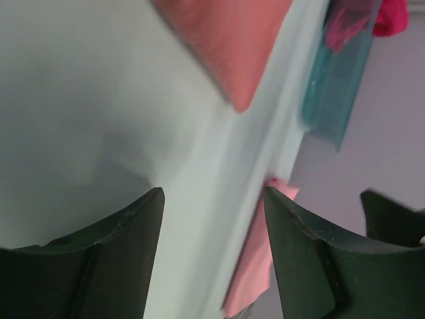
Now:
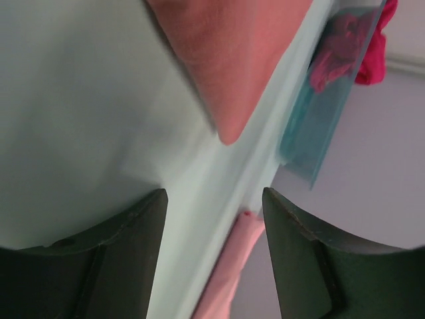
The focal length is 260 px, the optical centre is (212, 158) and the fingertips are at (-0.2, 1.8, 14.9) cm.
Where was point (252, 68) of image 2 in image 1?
[251, 38]
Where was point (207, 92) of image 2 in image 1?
[213, 67]
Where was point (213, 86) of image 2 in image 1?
[216, 60]
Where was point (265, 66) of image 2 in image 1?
[267, 34]
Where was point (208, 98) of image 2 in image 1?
[215, 72]
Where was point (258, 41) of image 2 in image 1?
[253, 12]
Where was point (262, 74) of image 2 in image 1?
[264, 42]
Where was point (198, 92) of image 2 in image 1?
[206, 68]
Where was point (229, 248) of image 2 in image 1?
[261, 212]
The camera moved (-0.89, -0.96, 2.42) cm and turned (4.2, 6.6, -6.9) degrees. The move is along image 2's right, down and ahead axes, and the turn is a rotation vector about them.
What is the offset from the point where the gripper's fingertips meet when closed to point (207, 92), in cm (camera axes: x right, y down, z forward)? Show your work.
Match in image 1: (213, 67)
Lens distortion: small
Without the rotation = (213, 67) rotated by (-4.2, -6.6, 6.9) degrees = (193, 87)
Disparity in x = 193 - 207 = -14 px
Pixels from centre = 193 - 212 = -19 px
Depth = (focal length · move right - pixels from centre · move ahead) / disparity = (260 · (-0.89) - (-19) · 2.42) / (-14) = (-231.4 - (-45.98)) / (-14) = -185.42 / (-14) = 13.2 cm
Right of the camera = (x - centre x) · depth / focal length = (207 - 212) · 13.2 / 260 = -0.3 cm
Down from the camera = (y - centre y) · depth / focal length = (92 - 158) · 13.2 / 260 = -3.4 cm
From the fingertips = (right, down, depth) - fingertips = (-0.3, -3.4, 13.2) - (-0.2, 1.8, 14.9) = (-0.1, -5.2, -1.7) cm
If I closed now, would that point be between the fingertips? no
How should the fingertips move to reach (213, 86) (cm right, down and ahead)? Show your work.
Match in image 1: (216, 60)
Lens distortion: small
Without the rotation = (216, 60) rotated by (-4.2, -6.6, 6.9) degrees = (197, 80)
Disparity in x = 197 - 213 = -16 px
Pixels from centre = 197 - 212 = -15 px
Depth = (focal length · move right - pixels from centre · move ahead) / disparity = (260 · (-0.89) - (-15) · 2.42) / (-16) = (-231.4 - (-36.3)) / (-16) = -195.1 / (-16) = 12.2 cm
Right of the camera = (x - centre x) · depth / focal length = (213 - 212) · 12.2 / 260 = 0.0 cm
Down from the camera = (y - centre y) · depth / focal length = (86 - 158) · 12.2 / 260 = -3.4 cm
From the fingertips = (right, down, depth) - fingertips = (0.0, -3.4, 12.2) - (-0.2, 1.8, 14.9) = (0.2, -5.2, -2.7) cm
If I closed now, would that point be between the fingertips? no
